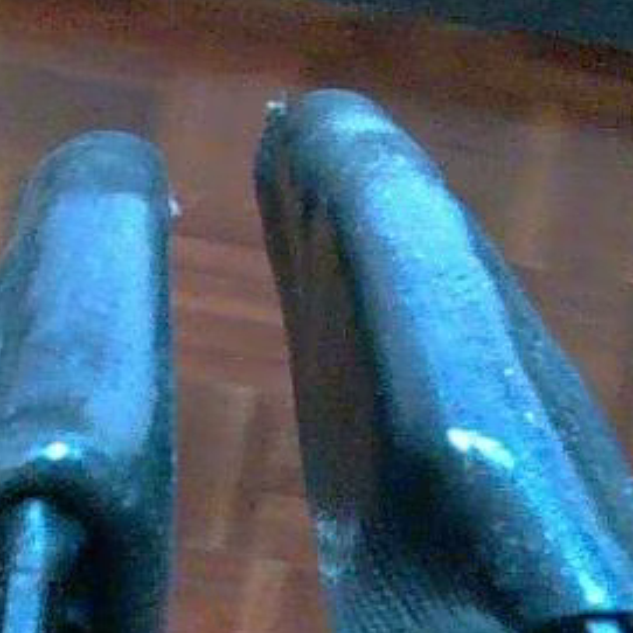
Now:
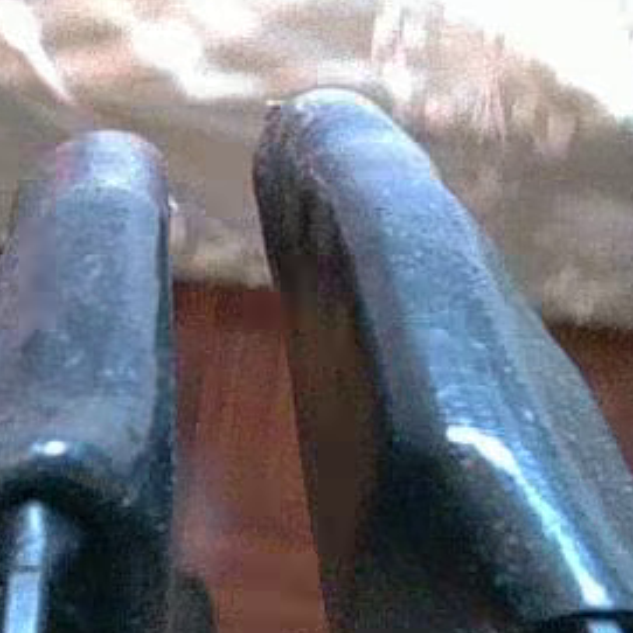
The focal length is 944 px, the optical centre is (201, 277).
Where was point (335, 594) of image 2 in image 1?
on the gripper
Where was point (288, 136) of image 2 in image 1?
on the gripper
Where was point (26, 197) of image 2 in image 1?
on the gripper
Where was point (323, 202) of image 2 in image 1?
on the gripper
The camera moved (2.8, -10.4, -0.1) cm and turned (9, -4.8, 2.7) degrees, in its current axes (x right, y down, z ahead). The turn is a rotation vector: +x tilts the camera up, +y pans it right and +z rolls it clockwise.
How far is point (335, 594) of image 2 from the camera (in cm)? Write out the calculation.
Same point in image 1: it moves with the camera, so can't triangulate
Depth by eye ≈ 7.7 cm
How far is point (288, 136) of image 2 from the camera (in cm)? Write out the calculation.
Same point in image 1: it moves with the camera, so can't triangulate
Depth by eye ≈ 9.0 cm
